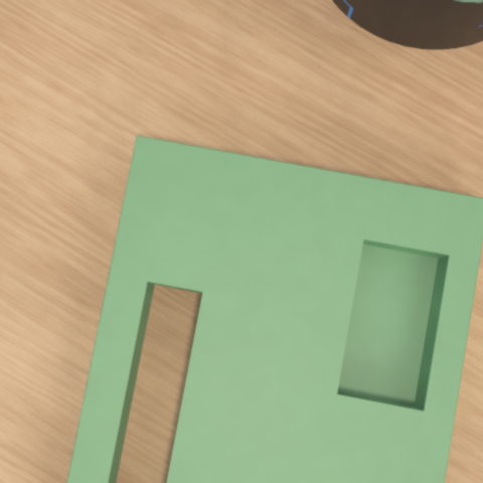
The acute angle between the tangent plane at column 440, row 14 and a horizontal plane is 88°.
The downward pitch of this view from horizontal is 84°.
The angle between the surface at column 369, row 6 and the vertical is 3°.
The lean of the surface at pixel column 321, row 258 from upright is 90°.
